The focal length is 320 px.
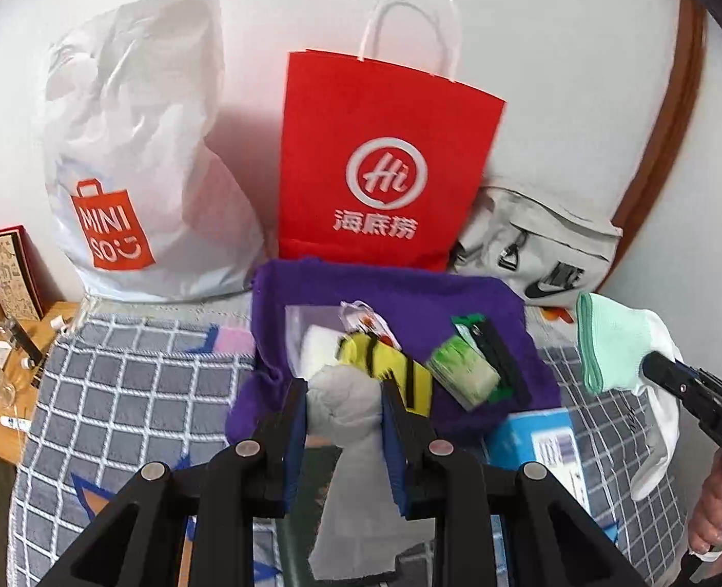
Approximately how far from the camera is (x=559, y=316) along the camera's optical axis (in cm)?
47.9

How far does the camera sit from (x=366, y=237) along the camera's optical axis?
37.7 cm

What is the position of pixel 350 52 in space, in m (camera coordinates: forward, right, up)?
(0.310, -0.008, 0.303)

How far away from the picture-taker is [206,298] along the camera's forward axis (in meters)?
0.35

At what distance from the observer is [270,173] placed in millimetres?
412

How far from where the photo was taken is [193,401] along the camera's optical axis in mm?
257

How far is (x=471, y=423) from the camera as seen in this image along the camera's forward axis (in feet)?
0.89

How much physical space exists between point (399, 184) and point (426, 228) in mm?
72

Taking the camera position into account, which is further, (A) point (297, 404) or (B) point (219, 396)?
(B) point (219, 396)

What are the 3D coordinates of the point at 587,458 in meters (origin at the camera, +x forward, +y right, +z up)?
(0.281, 0.292, -0.201)

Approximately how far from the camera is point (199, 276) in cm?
30.7

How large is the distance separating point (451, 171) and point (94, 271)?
42.1cm

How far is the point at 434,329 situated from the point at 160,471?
356 millimetres

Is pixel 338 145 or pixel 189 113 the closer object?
pixel 189 113

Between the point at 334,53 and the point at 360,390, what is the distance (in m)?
0.39

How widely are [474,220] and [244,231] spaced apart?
1.020ft

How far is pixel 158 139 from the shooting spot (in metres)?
0.18

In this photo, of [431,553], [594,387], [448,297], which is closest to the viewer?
[594,387]

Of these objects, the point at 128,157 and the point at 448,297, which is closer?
the point at 128,157

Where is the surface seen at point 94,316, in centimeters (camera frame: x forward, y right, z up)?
(27.8, -31.8, -2.3)

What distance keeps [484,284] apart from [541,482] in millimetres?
395

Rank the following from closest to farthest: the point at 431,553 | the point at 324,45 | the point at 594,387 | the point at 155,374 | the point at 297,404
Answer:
the point at 297,404 → the point at 594,387 → the point at 431,553 → the point at 155,374 → the point at 324,45

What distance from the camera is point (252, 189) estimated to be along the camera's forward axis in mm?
421
